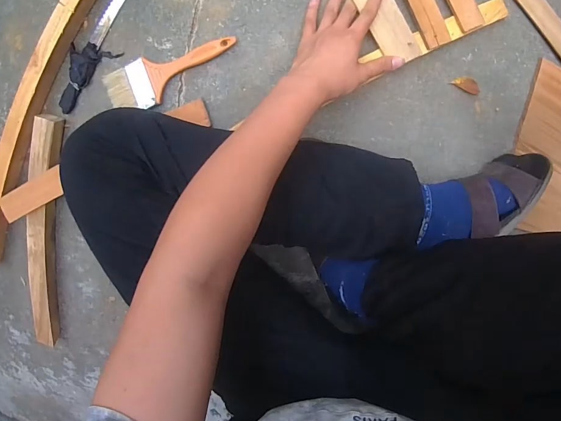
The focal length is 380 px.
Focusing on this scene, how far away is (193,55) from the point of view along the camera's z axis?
44.8cm

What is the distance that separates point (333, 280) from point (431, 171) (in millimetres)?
219

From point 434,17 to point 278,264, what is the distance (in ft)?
1.391

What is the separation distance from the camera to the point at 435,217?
0.412 meters

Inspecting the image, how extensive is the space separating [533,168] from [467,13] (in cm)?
24.0

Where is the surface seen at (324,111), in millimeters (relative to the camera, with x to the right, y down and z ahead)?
(56, -131, 485)

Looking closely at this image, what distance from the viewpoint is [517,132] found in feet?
1.594

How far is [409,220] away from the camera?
0.411m

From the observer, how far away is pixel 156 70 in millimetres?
450

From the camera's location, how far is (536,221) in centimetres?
53.1

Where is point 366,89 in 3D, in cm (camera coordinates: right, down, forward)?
(11.3, -16.3, 47.9)

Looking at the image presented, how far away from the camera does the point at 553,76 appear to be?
0.444 metres

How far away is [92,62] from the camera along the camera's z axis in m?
0.449

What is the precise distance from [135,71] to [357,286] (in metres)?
0.392

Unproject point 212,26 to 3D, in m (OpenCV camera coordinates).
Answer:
(-0.101, -0.234, 0.447)

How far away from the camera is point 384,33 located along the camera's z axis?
42.9 centimetres
